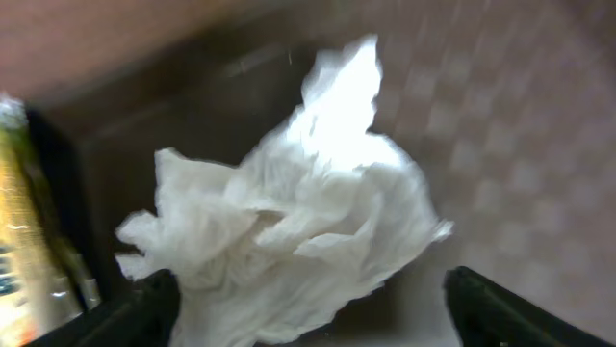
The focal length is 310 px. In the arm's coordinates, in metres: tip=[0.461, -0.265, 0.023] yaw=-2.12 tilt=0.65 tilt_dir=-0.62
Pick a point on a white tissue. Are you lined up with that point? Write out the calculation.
White tissue: pixel (281, 234)
Where the gripper would land if lowered vertically: (306, 284)
Error right in the image ~ -0.007 m
Error up in the image ~ 0.014 m
Image right, in the arm's axes = (cos(yaw), sin(yaw)) = (cos(-2.12), sin(-2.12)) = (-0.522, -0.853)
Image up, in the arm's axes = (-sin(yaw), cos(yaw)) = (0.853, -0.522)
Move = error right * image right + error up * image up = -0.007 * (-0.522, -0.853) + 0.014 * (0.853, -0.522) = (0.016, -0.001) m
Goal = tip + move = (0.461, -0.265) + (0.016, -0.001) = (0.477, -0.266) m
Distance to move = sqrt(0.016**2 + (-0.001)**2) = 0.016 m
Lined up (within 0.02 m)? 0.016 < 0.02, so yes
